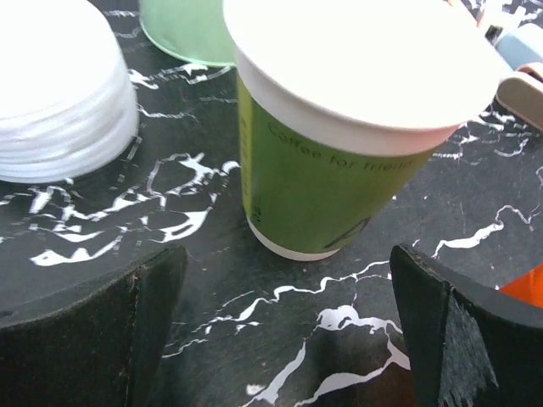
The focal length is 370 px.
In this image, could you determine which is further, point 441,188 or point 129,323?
point 441,188

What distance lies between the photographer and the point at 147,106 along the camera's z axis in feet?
0.772

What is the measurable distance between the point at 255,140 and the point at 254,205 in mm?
47

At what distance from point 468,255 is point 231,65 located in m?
0.202

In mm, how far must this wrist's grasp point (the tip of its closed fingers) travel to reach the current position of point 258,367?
53

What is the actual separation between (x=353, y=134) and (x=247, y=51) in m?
0.035

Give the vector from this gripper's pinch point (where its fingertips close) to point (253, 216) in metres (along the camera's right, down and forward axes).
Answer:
(-0.014, -0.013, 0.025)

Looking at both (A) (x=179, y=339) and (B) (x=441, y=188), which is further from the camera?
(B) (x=441, y=188)

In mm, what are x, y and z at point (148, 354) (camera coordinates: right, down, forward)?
(-38, 47, 118)

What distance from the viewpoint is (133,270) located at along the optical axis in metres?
0.112

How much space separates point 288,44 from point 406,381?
14.9 centimetres

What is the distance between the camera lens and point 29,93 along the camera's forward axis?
0.540 feet

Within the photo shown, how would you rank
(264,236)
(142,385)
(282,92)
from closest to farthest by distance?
(282,92) < (142,385) < (264,236)

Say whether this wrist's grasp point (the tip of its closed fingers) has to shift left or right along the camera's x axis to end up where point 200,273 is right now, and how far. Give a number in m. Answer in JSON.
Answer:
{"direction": "left", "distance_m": 0.039}

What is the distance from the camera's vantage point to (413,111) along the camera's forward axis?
0.093 meters

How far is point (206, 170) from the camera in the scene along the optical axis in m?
0.213

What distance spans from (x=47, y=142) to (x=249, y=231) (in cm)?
10.2

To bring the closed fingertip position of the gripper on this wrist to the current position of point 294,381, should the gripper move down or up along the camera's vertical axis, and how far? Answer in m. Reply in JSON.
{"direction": "down", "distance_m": 0.057}

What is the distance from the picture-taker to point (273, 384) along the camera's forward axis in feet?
0.506

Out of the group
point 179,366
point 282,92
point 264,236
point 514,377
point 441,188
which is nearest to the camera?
point 514,377

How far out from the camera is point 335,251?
7.28 inches

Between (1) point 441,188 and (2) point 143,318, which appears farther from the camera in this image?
(1) point 441,188

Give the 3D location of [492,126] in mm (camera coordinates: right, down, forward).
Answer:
(174, -60, 273)

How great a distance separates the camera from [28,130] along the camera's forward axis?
169 mm

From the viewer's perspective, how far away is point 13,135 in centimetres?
16.8

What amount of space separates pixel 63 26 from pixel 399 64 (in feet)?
0.514

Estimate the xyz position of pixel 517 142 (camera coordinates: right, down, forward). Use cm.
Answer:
(18.9, -4.7, 26.6)
